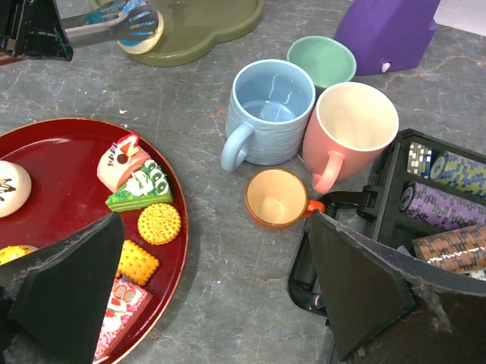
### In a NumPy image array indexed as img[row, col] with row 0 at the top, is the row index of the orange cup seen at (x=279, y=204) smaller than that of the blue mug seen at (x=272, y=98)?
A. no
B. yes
A. no

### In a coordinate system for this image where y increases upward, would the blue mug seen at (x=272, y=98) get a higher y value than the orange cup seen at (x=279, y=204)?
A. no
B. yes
B. yes

